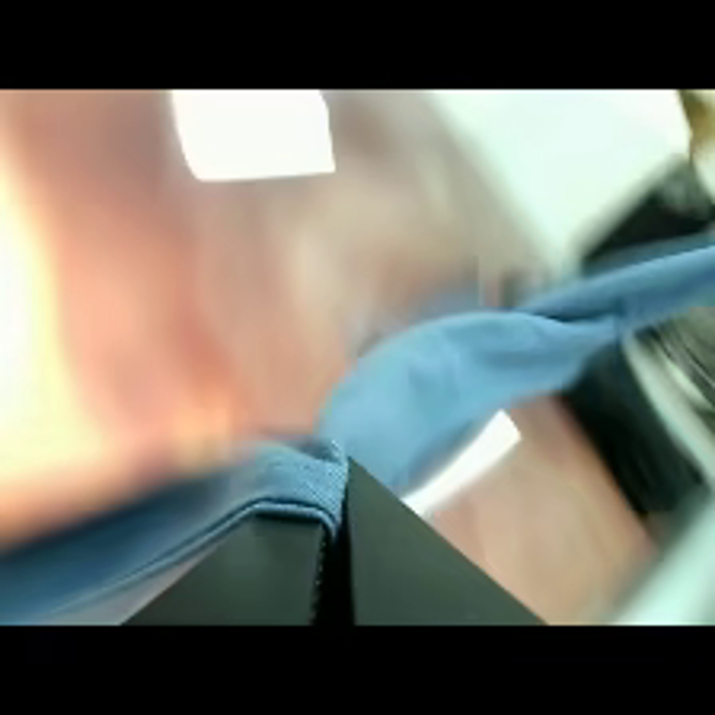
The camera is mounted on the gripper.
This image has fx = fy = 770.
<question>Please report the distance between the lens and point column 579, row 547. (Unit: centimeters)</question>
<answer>91 cm or so.</answer>
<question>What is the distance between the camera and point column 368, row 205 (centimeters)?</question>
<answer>107 cm.</answer>
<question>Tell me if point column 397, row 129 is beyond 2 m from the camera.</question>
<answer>No.</answer>
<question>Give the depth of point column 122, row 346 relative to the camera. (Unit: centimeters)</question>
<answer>Around 69 cm.</answer>
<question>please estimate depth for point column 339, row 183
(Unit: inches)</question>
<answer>42 in.</answer>
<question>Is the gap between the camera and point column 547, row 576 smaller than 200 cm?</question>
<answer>Yes.</answer>
